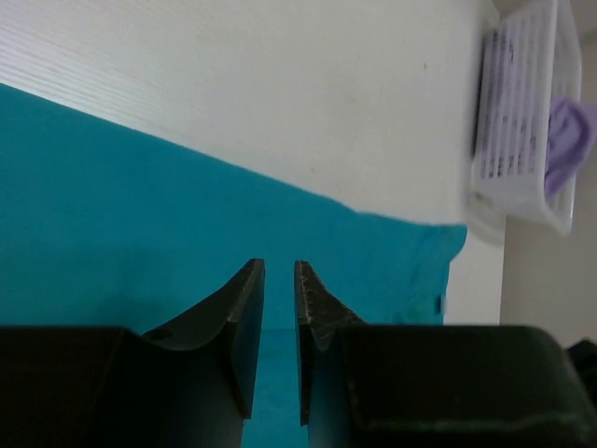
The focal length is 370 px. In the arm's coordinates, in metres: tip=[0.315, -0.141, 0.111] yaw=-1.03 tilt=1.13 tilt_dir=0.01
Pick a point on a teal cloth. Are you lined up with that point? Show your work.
Teal cloth: pixel (125, 224)
Going straight down, the gripper lands at: (161, 256)
Offset right in the image ≈ -0.022 m
Offset up in the image ≈ 0.019 m
Image right, in the arm's axes = (cos(yaw), sin(yaw)) = (cos(-1.03), sin(-1.03)) = (0.515, -0.857)
Image up, in the arm's axes = (-sin(yaw), cos(yaw)) = (0.857, 0.515)
Move = offset right × image right + offset up × image up = -0.022 × (0.515, -0.857) + 0.019 × (0.857, 0.515) = (0.005, 0.029) m
Goal = tip + move = (0.315, -0.141) + (0.005, 0.029) = (0.320, -0.112) m
Length of the move = √(0.005² + 0.029²) = 0.029 m
Lined up (within 0.02 m)? 0.029 ≥ 0.02, so no
